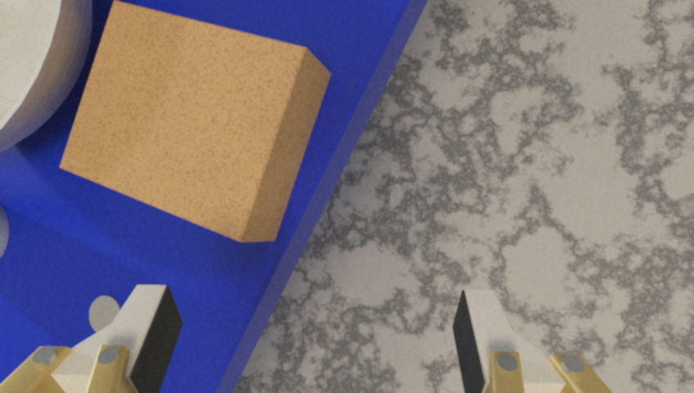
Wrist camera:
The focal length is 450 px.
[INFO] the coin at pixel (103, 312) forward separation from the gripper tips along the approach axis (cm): 7.5
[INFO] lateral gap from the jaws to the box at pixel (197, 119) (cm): 6.3 to the left
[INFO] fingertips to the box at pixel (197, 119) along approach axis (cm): 10.5
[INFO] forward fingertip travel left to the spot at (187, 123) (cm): 10.5
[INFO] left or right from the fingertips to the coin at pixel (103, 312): left
